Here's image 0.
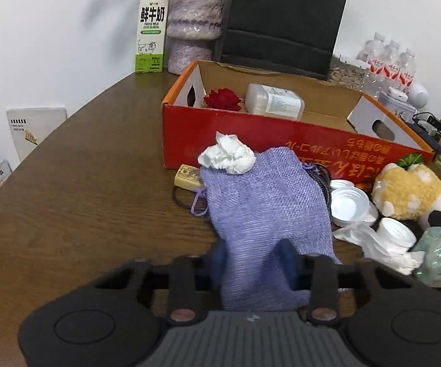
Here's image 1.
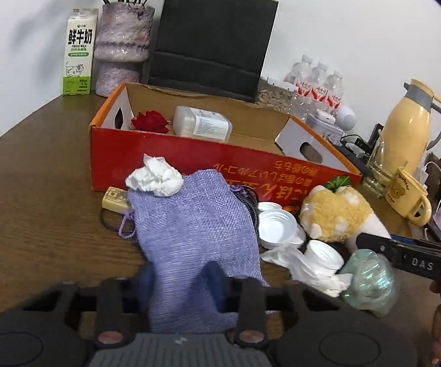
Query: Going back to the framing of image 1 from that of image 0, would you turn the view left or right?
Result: Right.
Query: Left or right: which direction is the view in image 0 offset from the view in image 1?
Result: Left.
